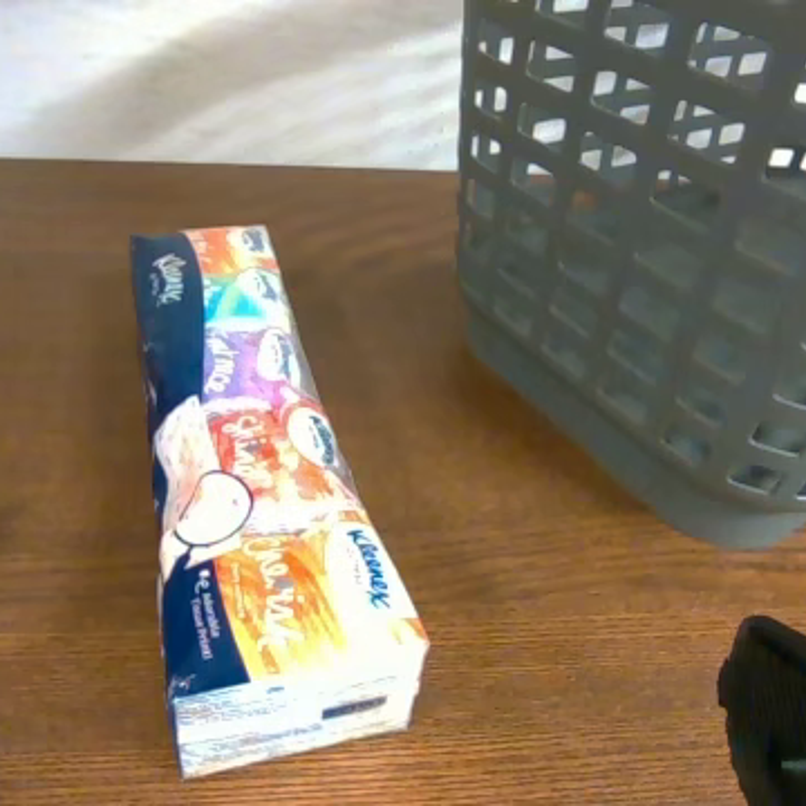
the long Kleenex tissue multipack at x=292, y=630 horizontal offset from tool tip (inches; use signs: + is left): 0.9
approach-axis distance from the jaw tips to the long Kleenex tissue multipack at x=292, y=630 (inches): 3.4
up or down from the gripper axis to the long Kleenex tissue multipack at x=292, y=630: down
